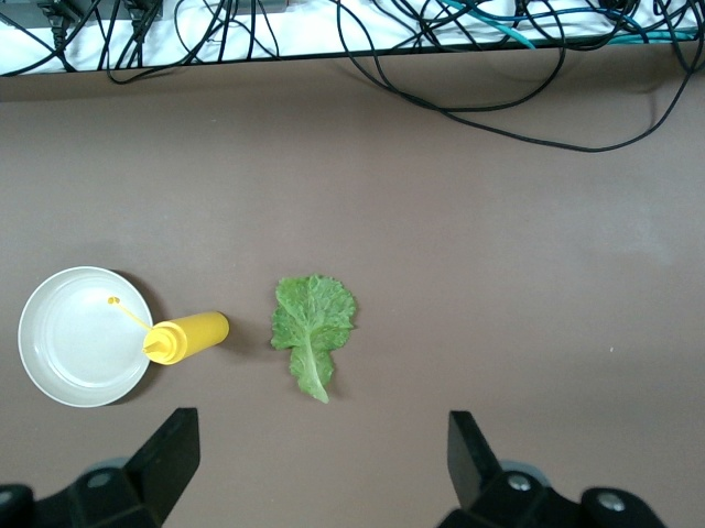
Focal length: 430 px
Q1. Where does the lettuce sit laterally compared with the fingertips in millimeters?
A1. 42 to the left

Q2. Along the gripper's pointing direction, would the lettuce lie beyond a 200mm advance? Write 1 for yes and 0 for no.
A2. 1

